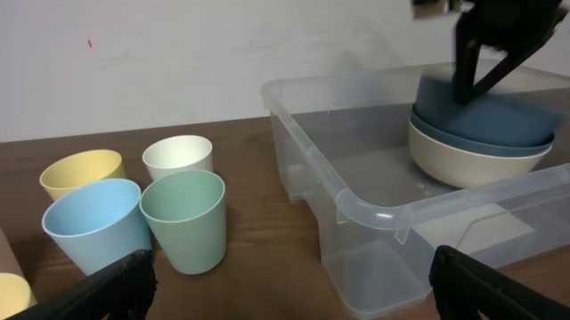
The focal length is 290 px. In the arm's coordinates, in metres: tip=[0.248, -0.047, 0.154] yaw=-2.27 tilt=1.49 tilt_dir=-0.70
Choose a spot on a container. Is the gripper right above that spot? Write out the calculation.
Container: pixel (390, 213)
Where the gripper would land: below the image
Offset right in the image: about 0.059 m
Offset up in the image: about 0.060 m
Image right, in the arm's axes = (cos(yaw), sin(yaw)) = (cos(-2.27), sin(-2.27)) = (-0.644, -0.765)
Image up, in the arm's axes = (-sin(yaw), cos(yaw)) = (0.765, -0.644)
Move = offset right * image right + offset up * image up = 0.059 * (-0.644, -0.765) + 0.060 * (0.765, -0.644) = (0.008, -0.084) m
Target = tip + move = (0.248, -0.047) + (0.008, -0.084) = (0.256, -0.131) m
Length of the move = sqrt(0.008^2 + (-0.084)^2) = 0.084 m
Lined up (within 0.02 m)? 0.084 >= 0.02, so no
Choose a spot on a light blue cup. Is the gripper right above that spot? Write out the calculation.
Light blue cup: pixel (109, 236)
Where the gripper would land: below the image
Offset right in the image: about -0.146 m
Offset up in the image: about 0.107 m
Image right, in the arm's axes = (cos(yaw), sin(yaw)) = (cos(-2.27), sin(-2.27)) = (-0.644, -0.765)
Image up, in the arm's axes = (-sin(yaw), cos(yaw)) = (0.765, -0.644)
Move = offset right * image right + offset up * image up = -0.146 * (-0.644, -0.765) + 0.107 * (0.765, -0.644) = (0.176, 0.043) m
Target = tip + move = (0.248, -0.047) + (0.176, 0.043) = (0.424, -0.004) m
Length of the move = sqrt(0.176^2 + 0.043^2) = 0.181 m
Lined up (within 0.02 m)? 0.181 >= 0.02, so no
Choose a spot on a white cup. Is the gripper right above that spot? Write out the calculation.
White cup: pixel (181, 154)
Where the gripper would land: below the image
Offset right in the image: about -0.134 m
Offset up in the image: about 0.252 m
Image right, in the arm's axes = (cos(yaw), sin(yaw)) = (cos(-2.27), sin(-2.27)) = (-0.644, -0.765)
Image up, in the arm's axes = (-sin(yaw), cos(yaw)) = (0.765, -0.644)
Move = offset right * image right + offset up * image up = -0.134 * (-0.644, -0.765) + 0.252 * (0.765, -0.644) = (0.279, -0.060) m
Target = tip + move = (0.248, -0.047) + (0.279, -0.060) = (0.527, -0.107) m
Length of the move = sqrt(0.279^2 + (-0.060)^2) = 0.285 m
Lined up (within 0.02 m)? 0.285 >= 0.02, so no
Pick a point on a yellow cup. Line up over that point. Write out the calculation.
Yellow cup: pixel (92, 165)
Where the gripper would land: below the image
Offset right in the image: about -0.228 m
Offset up in the image: about 0.218 m
Image right, in the arm's axes = (cos(yaw), sin(yaw)) = (cos(-2.27), sin(-2.27)) = (-0.644, -0.765)
Image up, in the arm's axes = (-sin(yaw), cos(yaw)) = (0.765, -0.644)
Move = offset right * image right + offset up * image up = -0.228 * (-0.644, -0.765) + 0.218 * (0.765, -0.644) = (0.314, 0.034) m
Target = tip + move = (0.248, -0.047) + (0.314, 0.034) = (0.562, -0.013) m
Length of the move = sqrt(0.314^2 + 0.034^2) = 0.316 m
Lined up already (within 0.02 m)? 0.316 >= 0.02, so no
